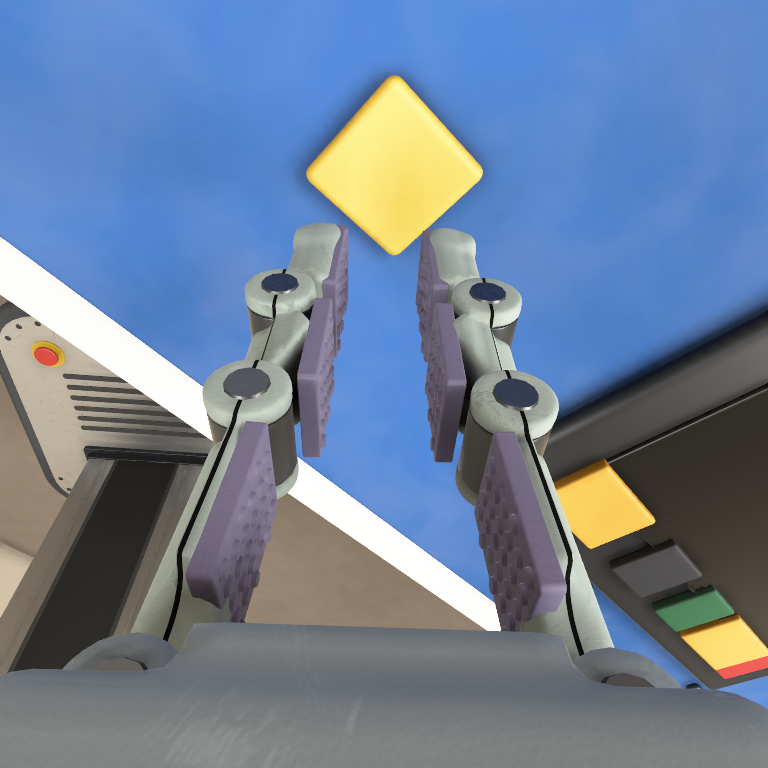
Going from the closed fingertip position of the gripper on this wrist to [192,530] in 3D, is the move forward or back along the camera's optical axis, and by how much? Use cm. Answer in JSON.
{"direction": "back", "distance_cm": 6.3}

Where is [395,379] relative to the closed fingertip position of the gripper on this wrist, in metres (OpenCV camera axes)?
(0.005, 0.018, 0.092)

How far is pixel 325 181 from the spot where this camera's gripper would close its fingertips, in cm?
5.7

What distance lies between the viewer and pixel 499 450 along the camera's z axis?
0.089 meters

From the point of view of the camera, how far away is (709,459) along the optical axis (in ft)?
0.786

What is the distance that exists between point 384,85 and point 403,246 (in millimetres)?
48

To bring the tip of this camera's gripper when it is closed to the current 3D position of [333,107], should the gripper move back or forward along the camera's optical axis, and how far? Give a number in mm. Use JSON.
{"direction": "forward", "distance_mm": 27}

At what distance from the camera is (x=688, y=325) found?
21.3 cm

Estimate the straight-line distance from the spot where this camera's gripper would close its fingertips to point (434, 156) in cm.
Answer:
5.8

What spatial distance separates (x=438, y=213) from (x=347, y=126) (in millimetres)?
38

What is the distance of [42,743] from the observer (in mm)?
44

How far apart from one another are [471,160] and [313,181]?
0.048m

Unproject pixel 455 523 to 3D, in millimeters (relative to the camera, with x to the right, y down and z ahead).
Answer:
(36, 71, 291)

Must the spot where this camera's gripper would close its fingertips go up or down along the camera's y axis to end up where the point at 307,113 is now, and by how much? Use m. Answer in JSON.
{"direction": "up", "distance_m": 0.059}

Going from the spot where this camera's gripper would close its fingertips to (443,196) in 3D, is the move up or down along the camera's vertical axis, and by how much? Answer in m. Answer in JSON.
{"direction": "up", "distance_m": 0.038}

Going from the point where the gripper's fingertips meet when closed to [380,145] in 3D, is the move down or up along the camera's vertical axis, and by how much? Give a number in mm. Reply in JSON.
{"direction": "up", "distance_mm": 50}

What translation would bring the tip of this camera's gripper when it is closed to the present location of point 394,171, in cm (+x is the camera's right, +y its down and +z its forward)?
(0.3, -4.4, 3.3)

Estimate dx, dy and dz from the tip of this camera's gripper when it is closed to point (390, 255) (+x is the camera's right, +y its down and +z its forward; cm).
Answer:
(0.3, -2.4, 5.7)

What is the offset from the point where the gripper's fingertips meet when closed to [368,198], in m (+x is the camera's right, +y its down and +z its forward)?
(-0.004, -0.038, 0.038)

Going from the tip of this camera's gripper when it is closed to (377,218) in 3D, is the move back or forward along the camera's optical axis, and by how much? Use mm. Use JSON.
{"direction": "forward", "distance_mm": 42}
